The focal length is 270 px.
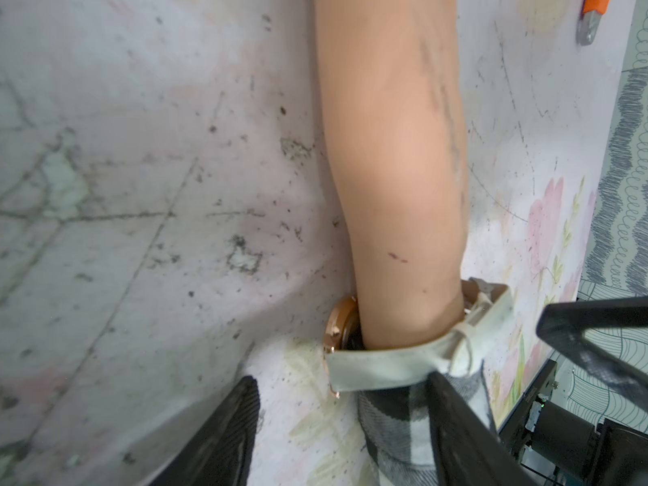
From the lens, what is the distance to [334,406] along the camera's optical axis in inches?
5.12

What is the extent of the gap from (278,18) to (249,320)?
0.293 ft

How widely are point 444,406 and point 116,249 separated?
9.8 centimetres

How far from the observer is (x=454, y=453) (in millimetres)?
76

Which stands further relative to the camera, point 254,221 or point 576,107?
point 576,107

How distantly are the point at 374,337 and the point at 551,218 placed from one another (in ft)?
0.981

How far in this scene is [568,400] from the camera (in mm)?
549

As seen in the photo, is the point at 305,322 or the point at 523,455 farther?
the point at 523,455

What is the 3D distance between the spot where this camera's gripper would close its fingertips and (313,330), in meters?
0.025

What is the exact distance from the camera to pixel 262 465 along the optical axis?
0.111 metres

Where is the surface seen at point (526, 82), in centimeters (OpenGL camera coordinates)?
(14.8, 11.0, -18.6)

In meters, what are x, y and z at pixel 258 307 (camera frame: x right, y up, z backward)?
(-0.022, -0.021, -0.097)

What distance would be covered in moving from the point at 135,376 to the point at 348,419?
100 millimetres

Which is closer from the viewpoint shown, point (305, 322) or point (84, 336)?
point (84, 336)

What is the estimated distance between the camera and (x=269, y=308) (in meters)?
0.099

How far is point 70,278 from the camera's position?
67 millimetres

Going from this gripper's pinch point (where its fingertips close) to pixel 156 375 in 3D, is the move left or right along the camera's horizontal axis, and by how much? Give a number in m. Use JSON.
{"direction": "left", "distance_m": 0.054}

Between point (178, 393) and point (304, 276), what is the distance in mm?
52

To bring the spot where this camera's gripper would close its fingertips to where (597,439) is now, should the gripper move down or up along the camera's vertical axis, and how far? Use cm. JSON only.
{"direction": "down", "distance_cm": 15.5}

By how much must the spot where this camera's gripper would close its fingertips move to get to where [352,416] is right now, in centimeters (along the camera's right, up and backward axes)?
(0.8, -3.4, -4.3)

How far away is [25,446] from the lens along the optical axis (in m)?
0.069

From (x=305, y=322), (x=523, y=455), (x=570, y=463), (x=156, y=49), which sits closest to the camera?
(x=156, y=49)

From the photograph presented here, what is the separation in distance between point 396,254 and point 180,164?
66 millimetres

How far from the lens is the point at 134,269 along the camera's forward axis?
2.91 inches

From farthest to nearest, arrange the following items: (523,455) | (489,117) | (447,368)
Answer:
(523,455) > (489,117) > (447,368)

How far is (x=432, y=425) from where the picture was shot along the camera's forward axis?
3.61 inches

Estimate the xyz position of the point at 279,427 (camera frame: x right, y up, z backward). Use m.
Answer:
(-0.017, -0.070, -0.113)
